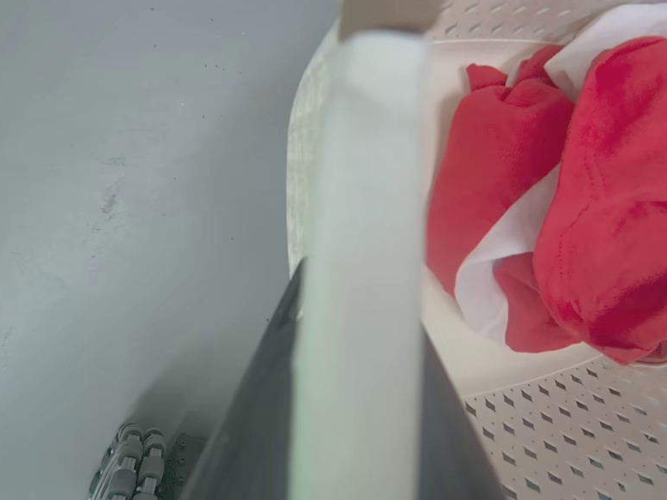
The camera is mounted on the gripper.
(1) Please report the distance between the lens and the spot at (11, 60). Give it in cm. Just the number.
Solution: 20.6
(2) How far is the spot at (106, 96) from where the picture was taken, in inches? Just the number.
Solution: 8.5
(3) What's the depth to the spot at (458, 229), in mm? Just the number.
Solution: 214
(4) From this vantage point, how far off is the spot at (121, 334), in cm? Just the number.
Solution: 24.7
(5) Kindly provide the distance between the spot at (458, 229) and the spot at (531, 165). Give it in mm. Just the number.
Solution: 47
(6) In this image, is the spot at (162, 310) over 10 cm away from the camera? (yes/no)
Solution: Yes
